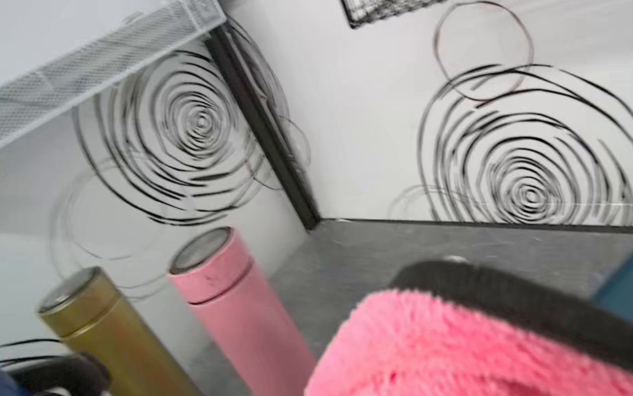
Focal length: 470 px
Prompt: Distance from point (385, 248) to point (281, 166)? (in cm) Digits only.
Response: 27.0

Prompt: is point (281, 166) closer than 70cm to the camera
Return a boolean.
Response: False

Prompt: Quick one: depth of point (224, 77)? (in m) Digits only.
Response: 0.812

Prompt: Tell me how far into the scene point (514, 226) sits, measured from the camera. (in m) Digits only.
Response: 0.594

